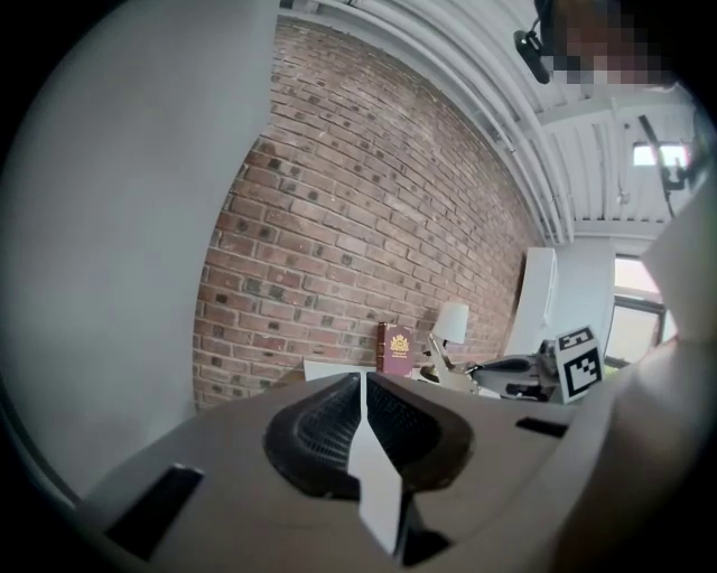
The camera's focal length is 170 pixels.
lens-to-point (464,309) distance (mm) = 711
sensor-to-point (356,316) distance (mm) = 649
point (418,215) depth estimate (mm) = 705
point (244,246) camera distance (mm) = 462
range to point (346,339) (mm) = 644
point (424,157) camera distance (mm) = 682
point (439,219) depth estimate (mm) = 760
real distance point (346,339) to point (356,316) (mm) = 102
